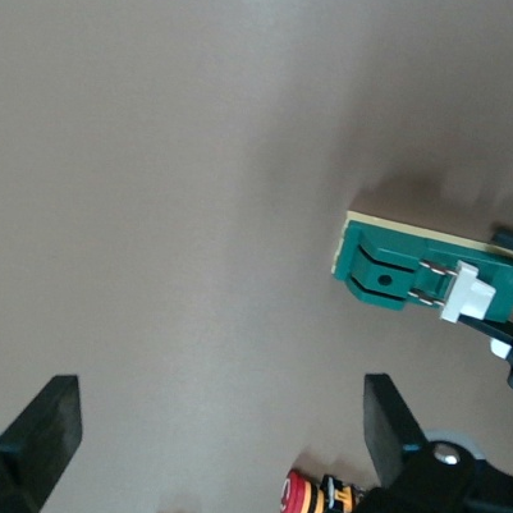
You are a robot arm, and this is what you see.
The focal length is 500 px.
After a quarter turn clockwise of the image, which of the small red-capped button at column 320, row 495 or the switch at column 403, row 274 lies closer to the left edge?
the small red-capped button

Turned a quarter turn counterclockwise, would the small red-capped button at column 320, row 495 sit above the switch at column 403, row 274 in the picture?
no

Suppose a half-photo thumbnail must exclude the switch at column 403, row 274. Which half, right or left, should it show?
left

